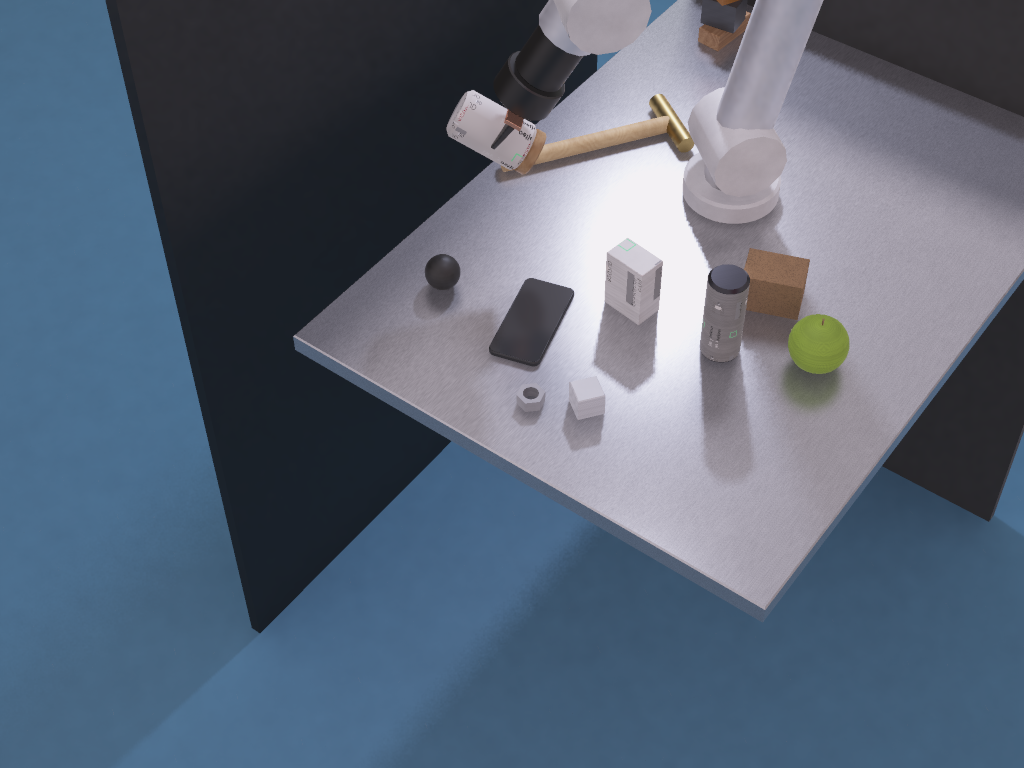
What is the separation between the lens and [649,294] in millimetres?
2118

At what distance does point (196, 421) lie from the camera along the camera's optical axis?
3215 millimetres

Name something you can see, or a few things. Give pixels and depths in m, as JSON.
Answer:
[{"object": "can", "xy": [724, 312], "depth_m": 2.025}, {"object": "block", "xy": [587, 397], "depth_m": 2.013}]

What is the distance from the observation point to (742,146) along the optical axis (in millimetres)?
2176

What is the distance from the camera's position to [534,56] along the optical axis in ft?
6.568

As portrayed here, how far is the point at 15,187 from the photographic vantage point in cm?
368.5

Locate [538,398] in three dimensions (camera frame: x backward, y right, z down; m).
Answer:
(-2.038, 0.034, 0.018)

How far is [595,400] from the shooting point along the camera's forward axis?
201.6cm

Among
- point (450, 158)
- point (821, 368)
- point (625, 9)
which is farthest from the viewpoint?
point (450, 158)

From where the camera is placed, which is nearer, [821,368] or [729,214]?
[821,368]

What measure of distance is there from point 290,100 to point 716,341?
68.6cm

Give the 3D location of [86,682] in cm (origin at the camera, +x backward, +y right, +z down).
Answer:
(-282.0, -74.5, 52.2)

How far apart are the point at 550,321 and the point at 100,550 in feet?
4.123

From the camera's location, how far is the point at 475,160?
2.744 m

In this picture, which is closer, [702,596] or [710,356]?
[710,356]

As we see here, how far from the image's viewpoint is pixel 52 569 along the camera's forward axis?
2980mm

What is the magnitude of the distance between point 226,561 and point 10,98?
1.529 metres

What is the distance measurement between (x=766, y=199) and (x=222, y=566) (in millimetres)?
1294
